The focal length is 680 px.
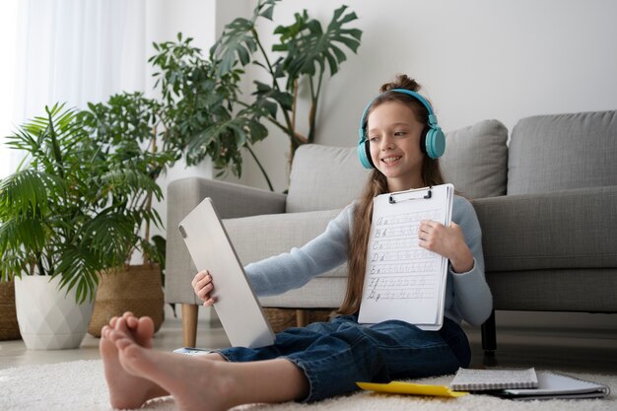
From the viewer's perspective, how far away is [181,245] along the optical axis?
2.31m

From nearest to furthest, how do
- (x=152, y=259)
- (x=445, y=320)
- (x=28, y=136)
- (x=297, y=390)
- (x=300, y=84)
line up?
(x=297, y=390) → (x=445, y=320) → (x=28, y=136) → (x=152, y=259) → (x=300, y=84)

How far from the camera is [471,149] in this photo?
96.2 inches

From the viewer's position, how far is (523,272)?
170 centimetres

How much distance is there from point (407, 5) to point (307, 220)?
5.35ft

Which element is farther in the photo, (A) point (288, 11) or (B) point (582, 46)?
(A) point (288, 11)

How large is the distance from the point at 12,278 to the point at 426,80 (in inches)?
78.3

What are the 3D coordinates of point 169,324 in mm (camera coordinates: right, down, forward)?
(-738, 631, 3574)

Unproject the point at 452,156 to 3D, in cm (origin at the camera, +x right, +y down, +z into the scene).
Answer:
(53, -18, 247)

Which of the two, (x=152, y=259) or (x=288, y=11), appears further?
(x=288, y=11)

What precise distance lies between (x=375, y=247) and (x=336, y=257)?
128 millimetres

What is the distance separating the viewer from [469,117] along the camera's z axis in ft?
9.96

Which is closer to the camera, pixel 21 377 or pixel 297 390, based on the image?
pixel 297 390

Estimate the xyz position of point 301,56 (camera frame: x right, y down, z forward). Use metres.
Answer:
(-0.04, -0.71, 3.21)

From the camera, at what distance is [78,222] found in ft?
8.29

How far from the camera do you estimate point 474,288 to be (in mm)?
1354

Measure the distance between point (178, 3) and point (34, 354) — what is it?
223 cm

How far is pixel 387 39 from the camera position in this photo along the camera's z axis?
3293 millimetres

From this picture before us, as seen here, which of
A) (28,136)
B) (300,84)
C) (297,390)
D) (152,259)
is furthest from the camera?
(300,84)

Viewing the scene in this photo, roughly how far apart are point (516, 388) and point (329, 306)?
953mm

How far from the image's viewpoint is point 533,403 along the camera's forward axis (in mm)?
1033

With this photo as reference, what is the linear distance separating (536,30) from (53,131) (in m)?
2.02

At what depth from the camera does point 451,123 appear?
3076mm
